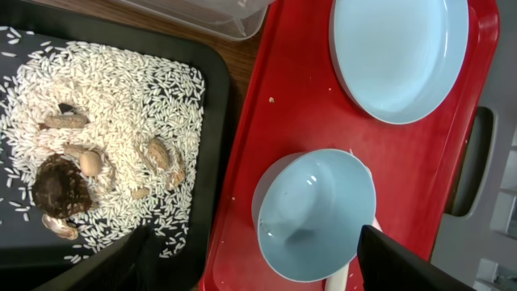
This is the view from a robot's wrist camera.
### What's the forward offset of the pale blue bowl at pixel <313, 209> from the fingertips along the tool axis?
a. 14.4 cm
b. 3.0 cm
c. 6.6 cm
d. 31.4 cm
a

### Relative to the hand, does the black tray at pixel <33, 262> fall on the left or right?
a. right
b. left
b

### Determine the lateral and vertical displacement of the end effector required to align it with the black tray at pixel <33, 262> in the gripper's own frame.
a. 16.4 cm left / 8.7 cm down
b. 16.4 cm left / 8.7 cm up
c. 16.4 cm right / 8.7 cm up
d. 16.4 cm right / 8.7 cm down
a

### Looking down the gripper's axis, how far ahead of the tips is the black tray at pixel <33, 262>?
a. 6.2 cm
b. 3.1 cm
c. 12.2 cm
a

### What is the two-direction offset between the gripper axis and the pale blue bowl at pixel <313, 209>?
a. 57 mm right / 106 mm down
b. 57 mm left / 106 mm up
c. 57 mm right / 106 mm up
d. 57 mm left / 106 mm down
a

